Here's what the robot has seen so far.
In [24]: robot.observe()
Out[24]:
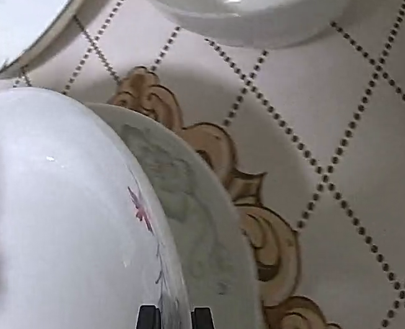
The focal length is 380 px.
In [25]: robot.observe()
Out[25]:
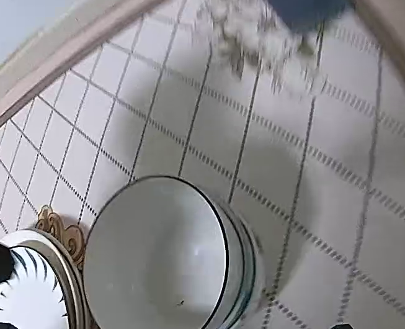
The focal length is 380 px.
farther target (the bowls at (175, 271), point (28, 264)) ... Point (28, 264)
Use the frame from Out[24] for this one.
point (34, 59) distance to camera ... 26.0 centimeters
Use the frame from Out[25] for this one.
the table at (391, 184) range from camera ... 27.2 centimeters
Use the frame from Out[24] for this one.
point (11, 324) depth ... 16.9 centimeters
